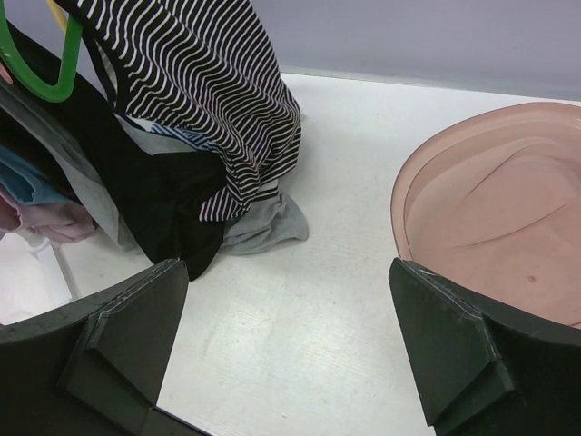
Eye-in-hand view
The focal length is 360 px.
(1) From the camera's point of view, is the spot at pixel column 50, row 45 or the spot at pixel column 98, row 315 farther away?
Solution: the spot at pixel column 50, row 45
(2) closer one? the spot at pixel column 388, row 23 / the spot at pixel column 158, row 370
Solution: the spot at pixel column 158, row 370
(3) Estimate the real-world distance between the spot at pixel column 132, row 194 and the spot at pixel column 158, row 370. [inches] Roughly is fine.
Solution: approximately 20 inches
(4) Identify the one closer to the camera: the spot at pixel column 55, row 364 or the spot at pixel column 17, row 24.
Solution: the spot at pixel column 55, row 364
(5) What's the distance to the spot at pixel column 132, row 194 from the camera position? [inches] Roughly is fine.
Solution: approximately 22 inches
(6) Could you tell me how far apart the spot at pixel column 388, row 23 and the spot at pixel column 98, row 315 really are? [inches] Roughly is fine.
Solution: approximately 30 inches
